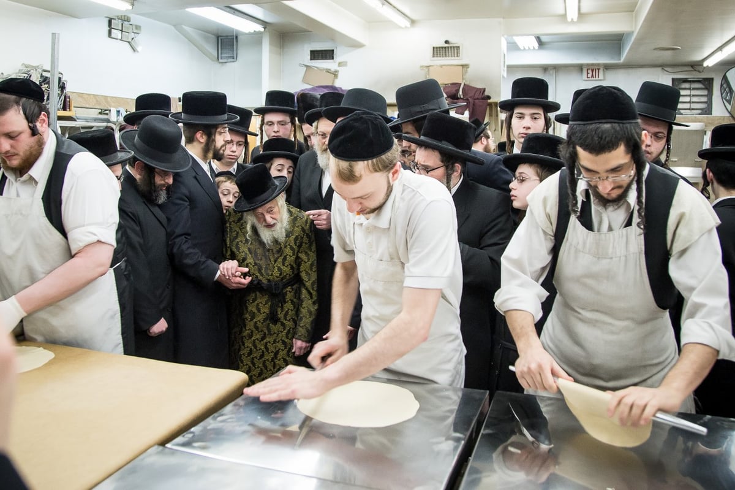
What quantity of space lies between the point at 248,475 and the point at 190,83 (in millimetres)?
9909

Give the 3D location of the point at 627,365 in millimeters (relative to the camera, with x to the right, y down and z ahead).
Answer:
(733, 338, 1702)

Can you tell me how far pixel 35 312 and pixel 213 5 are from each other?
5.87 metres

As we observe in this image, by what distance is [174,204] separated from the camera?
2.76 m

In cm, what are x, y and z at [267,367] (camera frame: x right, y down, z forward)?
(-46, 57, 282)

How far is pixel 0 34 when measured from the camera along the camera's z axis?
667 centimetres

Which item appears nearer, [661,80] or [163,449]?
[163,449]

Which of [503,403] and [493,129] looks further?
[493,129]

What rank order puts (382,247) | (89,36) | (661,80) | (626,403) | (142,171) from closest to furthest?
(626,403) → (382,247) → (142,171) → (89,36) → (661,80)

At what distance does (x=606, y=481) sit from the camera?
121cm

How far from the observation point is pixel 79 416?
4.80ft

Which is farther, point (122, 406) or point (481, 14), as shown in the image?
point (481, 14)

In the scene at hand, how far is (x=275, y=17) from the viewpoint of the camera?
9195 mm

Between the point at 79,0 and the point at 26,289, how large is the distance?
619 centimetres

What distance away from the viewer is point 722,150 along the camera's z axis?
2.35 metres

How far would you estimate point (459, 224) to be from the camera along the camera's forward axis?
2.45m

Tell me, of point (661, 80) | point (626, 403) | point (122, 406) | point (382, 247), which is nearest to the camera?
point (626, 403)

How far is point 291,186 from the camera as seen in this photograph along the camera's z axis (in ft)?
11.1

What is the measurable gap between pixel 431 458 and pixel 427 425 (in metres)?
0.16

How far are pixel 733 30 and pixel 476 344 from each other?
26.8 feet

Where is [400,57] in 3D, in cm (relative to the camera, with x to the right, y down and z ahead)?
(50, -286, 923)

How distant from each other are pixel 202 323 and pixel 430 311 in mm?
1558

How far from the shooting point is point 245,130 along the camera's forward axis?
12.9 feet
